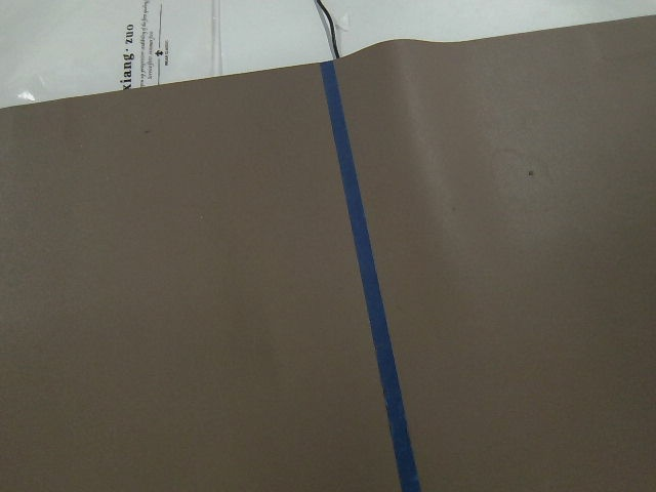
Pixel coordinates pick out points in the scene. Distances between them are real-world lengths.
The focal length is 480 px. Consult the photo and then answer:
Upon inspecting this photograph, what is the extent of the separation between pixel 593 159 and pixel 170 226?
288 mm

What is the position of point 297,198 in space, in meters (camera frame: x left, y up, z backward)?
(0.020, 0.034, -0.317)

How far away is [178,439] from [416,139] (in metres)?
0.24

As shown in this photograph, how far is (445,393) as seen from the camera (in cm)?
27.4

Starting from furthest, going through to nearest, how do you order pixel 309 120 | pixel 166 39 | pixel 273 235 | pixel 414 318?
1. pixel 166 39
2. pixel 309 120
3. pixel 273 235
4. pixel 414 318

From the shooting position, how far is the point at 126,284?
30.0 cm

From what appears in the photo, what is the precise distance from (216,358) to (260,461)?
63 mm

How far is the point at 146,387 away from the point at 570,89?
34.8 centimetres

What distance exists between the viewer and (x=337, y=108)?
34.0cm

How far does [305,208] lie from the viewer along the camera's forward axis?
0.32 metres

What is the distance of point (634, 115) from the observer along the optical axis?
334 millimetres

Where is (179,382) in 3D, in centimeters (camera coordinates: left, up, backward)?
(8.7, -7.9, -27.9)

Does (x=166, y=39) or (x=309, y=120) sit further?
(x=166, y=39)

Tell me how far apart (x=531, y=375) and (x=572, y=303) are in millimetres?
52

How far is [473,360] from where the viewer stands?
28.0 centimetres

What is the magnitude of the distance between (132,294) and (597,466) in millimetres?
286

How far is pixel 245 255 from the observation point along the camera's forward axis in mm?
305

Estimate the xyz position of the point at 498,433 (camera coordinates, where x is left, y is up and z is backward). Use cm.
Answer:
(-9.5, -10.3, -26.6)

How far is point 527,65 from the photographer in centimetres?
35.1

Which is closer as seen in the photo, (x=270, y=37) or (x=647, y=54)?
(x=647, y=54)

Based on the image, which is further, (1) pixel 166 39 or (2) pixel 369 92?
(1) pixel 166 39

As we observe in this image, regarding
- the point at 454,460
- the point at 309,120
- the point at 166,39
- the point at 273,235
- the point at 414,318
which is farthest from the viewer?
the point at 166,39

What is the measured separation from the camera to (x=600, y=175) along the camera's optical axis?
0.32 meters
